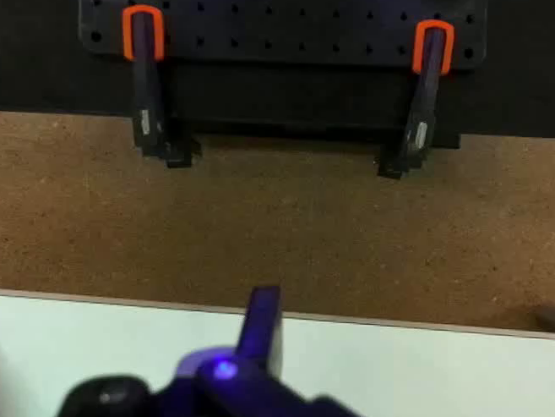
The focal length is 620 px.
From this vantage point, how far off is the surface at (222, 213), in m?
approximately 1.43 metres
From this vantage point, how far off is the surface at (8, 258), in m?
approximately 1.44 metres
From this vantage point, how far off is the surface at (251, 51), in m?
approximately 0.51 metres
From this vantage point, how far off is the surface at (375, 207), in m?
approximately 1.41 metres
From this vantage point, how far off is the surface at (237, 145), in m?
approximately 1.43 metres
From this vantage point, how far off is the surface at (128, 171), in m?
approximately 1.44 metres
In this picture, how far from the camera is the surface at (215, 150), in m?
approximately 1.43 metres
